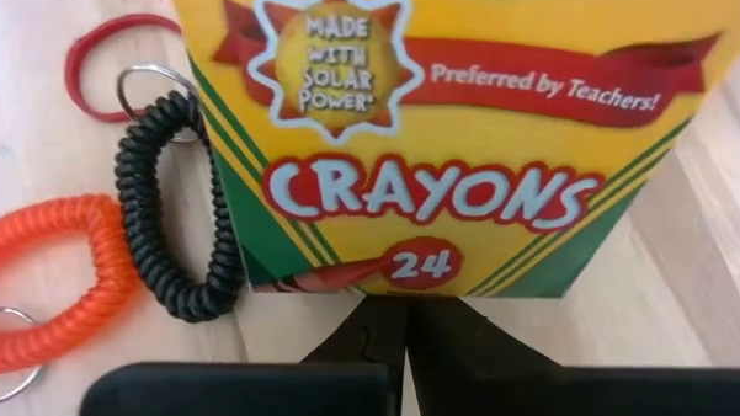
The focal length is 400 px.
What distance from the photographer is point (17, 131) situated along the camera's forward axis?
0.119 meters

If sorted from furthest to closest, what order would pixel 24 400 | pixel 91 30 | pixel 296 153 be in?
1. pixel 91 30
2. pixel 24 400
3. pixel 296 153

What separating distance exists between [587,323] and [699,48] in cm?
8.6

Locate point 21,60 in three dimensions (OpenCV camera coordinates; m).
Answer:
(-0.107, -0.045, 0.123)

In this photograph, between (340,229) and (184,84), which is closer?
(340,229)

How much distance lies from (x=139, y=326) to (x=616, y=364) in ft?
0.434

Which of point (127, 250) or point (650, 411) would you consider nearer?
point (650, 411)

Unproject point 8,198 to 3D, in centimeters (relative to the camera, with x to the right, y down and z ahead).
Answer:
(-10.4, -0.3, 11.5)

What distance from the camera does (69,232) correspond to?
0.112 metres

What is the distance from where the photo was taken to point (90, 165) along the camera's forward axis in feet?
0.384

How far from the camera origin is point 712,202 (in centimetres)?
11.8

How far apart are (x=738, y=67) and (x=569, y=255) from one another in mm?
112

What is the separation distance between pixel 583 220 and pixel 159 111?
105 millimetres

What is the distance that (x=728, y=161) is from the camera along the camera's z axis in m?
0.120

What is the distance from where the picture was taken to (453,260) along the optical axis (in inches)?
2.85

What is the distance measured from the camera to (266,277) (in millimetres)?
76

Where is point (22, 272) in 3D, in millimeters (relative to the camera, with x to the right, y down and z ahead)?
(-97, 18, 111)

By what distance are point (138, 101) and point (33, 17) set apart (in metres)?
0.044

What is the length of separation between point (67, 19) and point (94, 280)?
3.26 inches

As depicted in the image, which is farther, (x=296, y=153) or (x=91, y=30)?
(x=91, y=30)

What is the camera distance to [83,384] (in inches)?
4.17

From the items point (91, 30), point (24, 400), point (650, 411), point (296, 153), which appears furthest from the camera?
point (91, 30)

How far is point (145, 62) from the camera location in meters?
0.123
